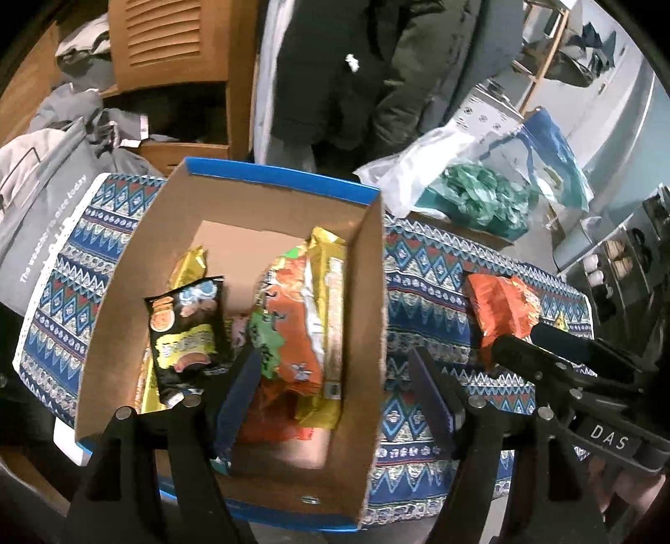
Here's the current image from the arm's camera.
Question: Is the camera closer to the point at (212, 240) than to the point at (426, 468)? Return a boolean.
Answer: False

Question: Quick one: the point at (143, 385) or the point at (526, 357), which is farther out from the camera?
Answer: The point at (143, 385).

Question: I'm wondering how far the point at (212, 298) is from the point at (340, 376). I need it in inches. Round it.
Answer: 6 in.

